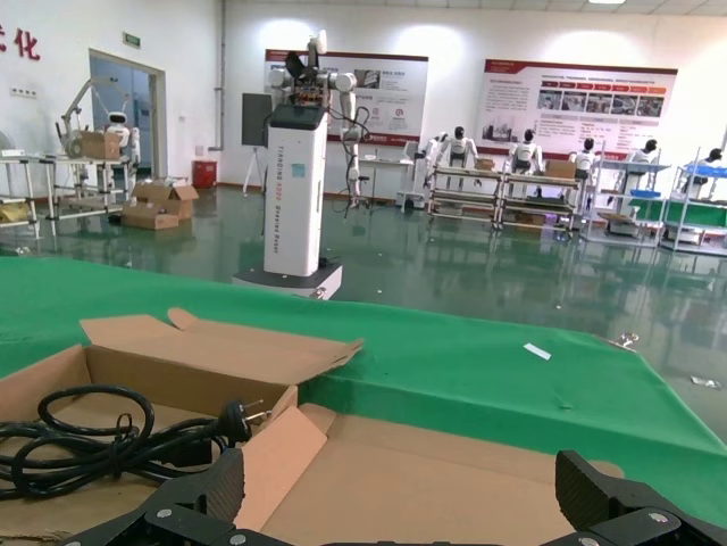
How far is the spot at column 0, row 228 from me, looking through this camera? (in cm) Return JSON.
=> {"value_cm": 393.0}
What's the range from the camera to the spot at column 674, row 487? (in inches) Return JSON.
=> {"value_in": 16.2}
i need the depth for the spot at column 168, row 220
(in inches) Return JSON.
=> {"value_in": 184.9}
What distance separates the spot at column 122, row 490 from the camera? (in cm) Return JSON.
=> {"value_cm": 35.6}
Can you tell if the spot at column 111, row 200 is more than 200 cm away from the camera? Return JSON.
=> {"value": true}
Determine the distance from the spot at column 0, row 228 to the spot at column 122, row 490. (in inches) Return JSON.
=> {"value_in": 187.0}
